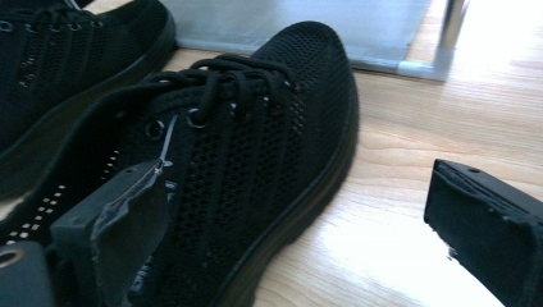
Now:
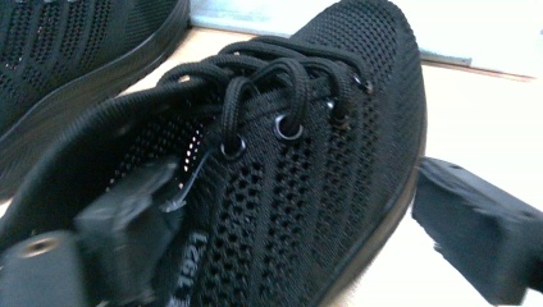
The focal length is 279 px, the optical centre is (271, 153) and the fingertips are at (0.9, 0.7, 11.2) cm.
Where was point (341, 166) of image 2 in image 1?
[273, 141]
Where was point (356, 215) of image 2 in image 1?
[287, 178]
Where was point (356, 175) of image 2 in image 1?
[286, 149]
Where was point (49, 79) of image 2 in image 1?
[55, 95]
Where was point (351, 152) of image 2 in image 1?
[282, 132]
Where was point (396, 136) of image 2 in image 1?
[321, 123]
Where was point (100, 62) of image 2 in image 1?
[99, 79]
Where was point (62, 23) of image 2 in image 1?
[66, 48]
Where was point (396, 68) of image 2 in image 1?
[324, 75]
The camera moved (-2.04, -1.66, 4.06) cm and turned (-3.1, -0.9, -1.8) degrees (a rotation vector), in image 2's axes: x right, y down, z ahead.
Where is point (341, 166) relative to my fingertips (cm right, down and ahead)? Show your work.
In image 1: (273, 141)
Lens distortion: small
Corrected for the turn = (273, 141) rotated by (3.1, 0.9, 1.8) degrees = (278, 126)
Parallax in x = 278 - 341 = -63 px
Pixels from centre = 278 - 271 = 7 px
Depth = (focal length * move right - pixels from centre * move ahead) / parallax = (279 * (-2.04) - 7 * 4.06) / (-63) = (-569.16 - 28.42) / (-63) = -597.58 / (-63) = 9.5 cm
Right of the camera = (x - centre x) * depth / focal length = (341 - 271) * 9.5 / 279 = 2.4 cm
Down from the camera = (y - centre y) * depth / focal length = (166 - 153) * 9.5 / 279 = 0.4 cm
From the fingertips = (right, down, depth) - fingertips = (2.4, 0.4, 9.5) - (0.9, 0.7, 11.2) = (1.5, -0.3, -1.7) cm
If I closed now, would that point be between the fingertips? yes
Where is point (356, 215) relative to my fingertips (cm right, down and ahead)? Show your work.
In image 1: (287, 178)
Lens distortion: small
Corrected for the turn = (287, 178) rotated by (3.1, 0.9, 1.8) degrees = (291, 163)
Parallax in x = 291 - 356 = -65 px
Pixels from centre = 291 - 271 = 20 px
Depth = (focal length * move right - pixels from centre * move ahead) / parallax = (279 * (-2.04) - 20 * 4.06) / (-65) = (-569.16 - 81.2) / (-65) = -650.36 / (-65) = 10.0 cm
Right of the camera = (x - centre x) * depth / focal length = (356 - 271) * 10.0 / 279 = 3.0 cm
Down from the camera = (y - centre y) * depth / focal length = (215 - 153) * 10.0 / 279 = 2.2 cm
From the fingertips = (right, down, depth) - fingertips = (3.0, 2.2, 10.0) - (0.9, 0.7, 11.2) = (2.1, 1.5, -1.2) cm
If I closed now, would that point be between the fingertips? maybe
